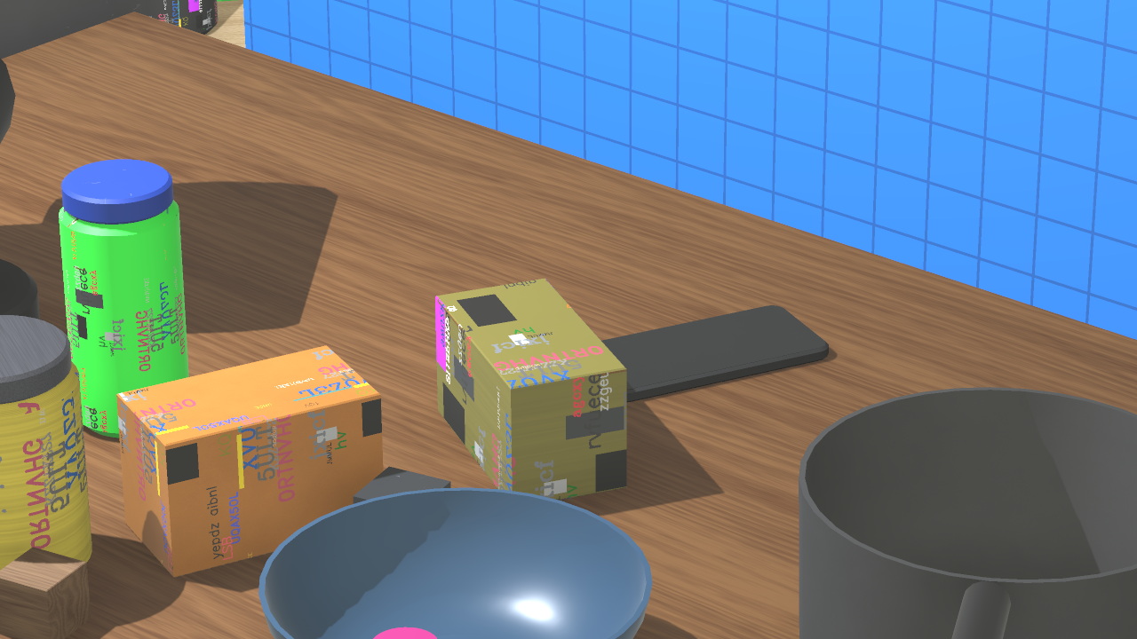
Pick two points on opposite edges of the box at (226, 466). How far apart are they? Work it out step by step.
Physical size ≈ 14.2 cm
Edge pixels: (123, 490), (381, 430)
Apparent size = sqrt((381 - 123)^2 + (490 - 430)^2) = 265 px
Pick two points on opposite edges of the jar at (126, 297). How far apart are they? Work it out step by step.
Physical size ≈ 6.6 cm
Edge pixels: (65, 302), (183, 293)
Apparent size = sqrt((183 - 65)^2 + (302 - 293)^2) = 118 px
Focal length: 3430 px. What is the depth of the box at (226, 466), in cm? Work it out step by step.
Distance from the camera = focal length * physical size / apparent size = 3430 * 14.2 / 265 = 183.8 cm
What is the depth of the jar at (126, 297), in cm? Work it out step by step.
Distance from the camera = focal length * physical size / apparent size = 3430 * 6.6 / 118 = 191.8 cm
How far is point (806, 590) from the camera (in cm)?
165.1
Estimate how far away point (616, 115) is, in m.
2.462
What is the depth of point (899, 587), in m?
1.579
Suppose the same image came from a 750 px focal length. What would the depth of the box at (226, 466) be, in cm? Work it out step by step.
Distance from the camera = focal length * physical size / apparent size = 750 * 14.2 / 265 = 40.2 cm
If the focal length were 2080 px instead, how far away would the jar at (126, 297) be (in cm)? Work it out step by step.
Distance from the camera = focal length * physical size / apparent size = 2080 * 6.6 / 118 = 116.3 cm
